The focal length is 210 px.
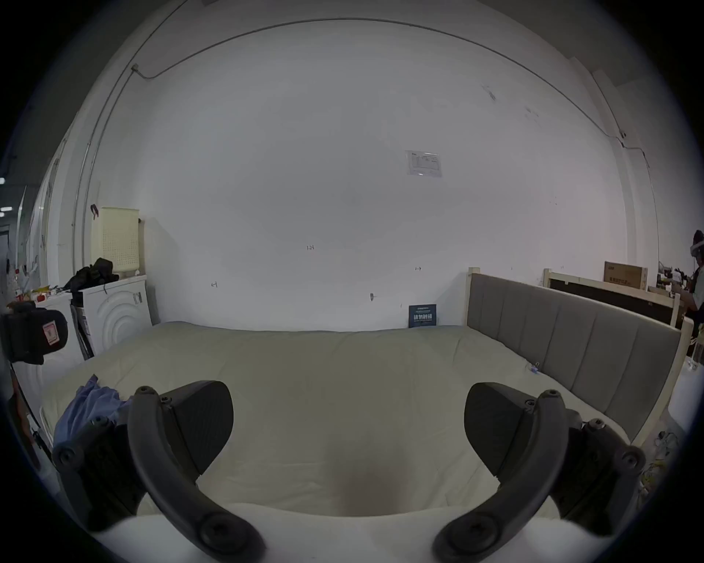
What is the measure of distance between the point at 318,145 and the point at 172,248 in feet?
3.857

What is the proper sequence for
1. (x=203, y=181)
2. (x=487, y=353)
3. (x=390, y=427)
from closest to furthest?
(x=390, y=427), (x=487, y=353), (x=203, y=181)

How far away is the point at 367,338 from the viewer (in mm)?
1001

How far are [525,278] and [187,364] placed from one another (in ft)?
6.821

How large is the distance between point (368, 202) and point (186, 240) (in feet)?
3.904

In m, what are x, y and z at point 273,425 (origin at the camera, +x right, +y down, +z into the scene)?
(-0.201, 0.367, 0.428)

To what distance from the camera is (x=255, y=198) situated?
1057mm

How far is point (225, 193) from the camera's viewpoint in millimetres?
1041

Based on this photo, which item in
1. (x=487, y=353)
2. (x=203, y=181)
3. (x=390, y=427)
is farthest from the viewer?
(x=203, y=181)

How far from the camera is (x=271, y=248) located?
1.106m

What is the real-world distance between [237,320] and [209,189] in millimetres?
853

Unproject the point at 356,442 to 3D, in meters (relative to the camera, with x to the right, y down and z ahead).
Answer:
(0.010, 0.372, 0.391)

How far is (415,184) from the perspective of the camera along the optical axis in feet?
3.588

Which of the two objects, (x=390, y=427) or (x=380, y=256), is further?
(x=380, y=256)

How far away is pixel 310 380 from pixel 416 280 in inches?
31.80

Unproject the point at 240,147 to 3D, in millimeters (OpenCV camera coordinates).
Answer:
(-693, -838, 997)

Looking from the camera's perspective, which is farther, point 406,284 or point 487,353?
point 406,284

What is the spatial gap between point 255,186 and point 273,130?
0.382m

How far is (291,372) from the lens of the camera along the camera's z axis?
0.694m

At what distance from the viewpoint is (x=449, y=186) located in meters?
1.101

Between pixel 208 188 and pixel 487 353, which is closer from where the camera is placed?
pixel 487 353

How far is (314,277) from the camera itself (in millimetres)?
1141

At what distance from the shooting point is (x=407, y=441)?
15.09 inches
